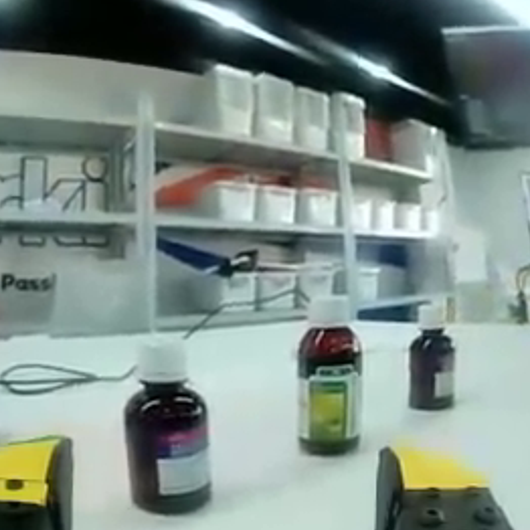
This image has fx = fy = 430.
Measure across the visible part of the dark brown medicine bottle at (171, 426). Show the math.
Real size ~ 4.4 cm
Opposite edges: (125, 429), (206, 425)
Apparent size = sqrt((206 - 125)**2 + (429 - 425)**2) = 81 px
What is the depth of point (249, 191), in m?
1.661
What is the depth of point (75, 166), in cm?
164.9
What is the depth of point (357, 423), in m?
0.289
